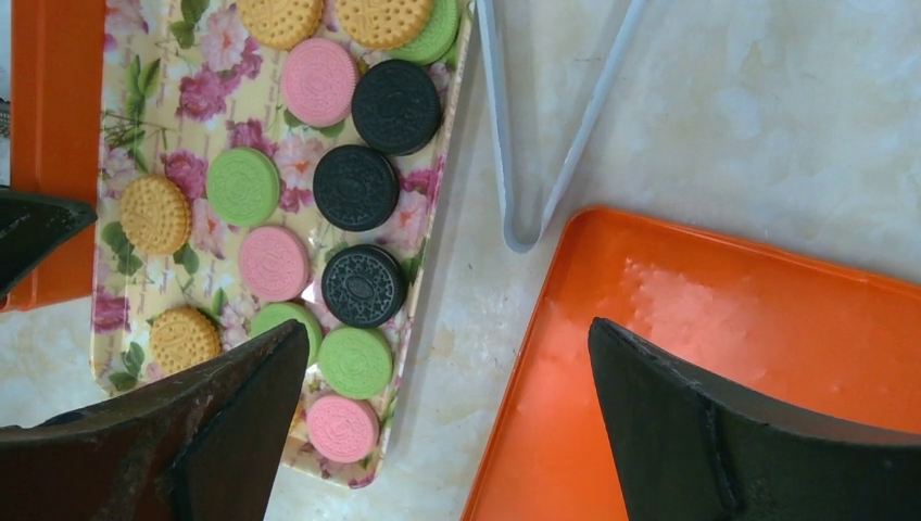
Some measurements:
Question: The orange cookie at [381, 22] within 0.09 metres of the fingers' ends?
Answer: nope

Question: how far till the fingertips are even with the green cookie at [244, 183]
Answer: 0.127 metres

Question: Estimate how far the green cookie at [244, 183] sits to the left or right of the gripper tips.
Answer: left by 0.119 metres

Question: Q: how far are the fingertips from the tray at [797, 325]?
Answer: 0.179 metres

